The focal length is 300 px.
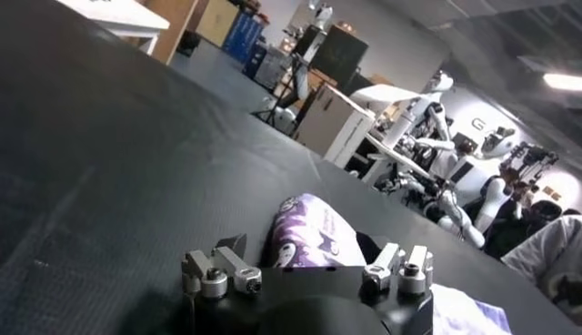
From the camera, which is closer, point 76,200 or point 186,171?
point 76,200

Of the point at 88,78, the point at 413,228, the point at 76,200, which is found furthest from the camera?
the point at 413,228

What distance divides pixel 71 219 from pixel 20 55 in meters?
0.227

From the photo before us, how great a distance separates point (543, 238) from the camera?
106.2 cm

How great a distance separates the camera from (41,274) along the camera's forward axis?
0.137m

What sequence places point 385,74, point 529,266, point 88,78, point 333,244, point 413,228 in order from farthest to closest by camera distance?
point 385,74, point 529,266, point 413,228, point 88,78, point 333,244

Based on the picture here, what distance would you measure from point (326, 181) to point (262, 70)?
6195 mm

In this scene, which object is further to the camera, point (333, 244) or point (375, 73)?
point (375, 73)

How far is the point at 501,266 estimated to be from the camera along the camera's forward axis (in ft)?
2.336

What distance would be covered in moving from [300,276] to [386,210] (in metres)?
0.409

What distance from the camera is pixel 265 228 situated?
27.5cm

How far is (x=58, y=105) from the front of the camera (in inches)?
9.97

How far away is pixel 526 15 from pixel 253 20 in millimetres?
4967

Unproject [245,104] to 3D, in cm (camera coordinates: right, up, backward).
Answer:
(-64.2, 88.4, -411.9)

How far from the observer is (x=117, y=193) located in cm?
20.8

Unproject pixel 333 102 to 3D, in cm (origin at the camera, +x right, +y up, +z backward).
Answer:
(21.7, 34.3, -155.5)

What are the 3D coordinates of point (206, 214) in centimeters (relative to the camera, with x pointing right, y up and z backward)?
(-6.9, -3.8, -24.5)

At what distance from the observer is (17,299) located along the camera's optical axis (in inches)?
4.88

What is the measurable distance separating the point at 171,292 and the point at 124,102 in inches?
9.57

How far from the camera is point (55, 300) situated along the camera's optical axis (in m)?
0.131

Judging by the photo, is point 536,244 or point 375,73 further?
point 375,73

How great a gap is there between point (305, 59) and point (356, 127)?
191.7 cm

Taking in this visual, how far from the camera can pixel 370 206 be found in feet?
1.693
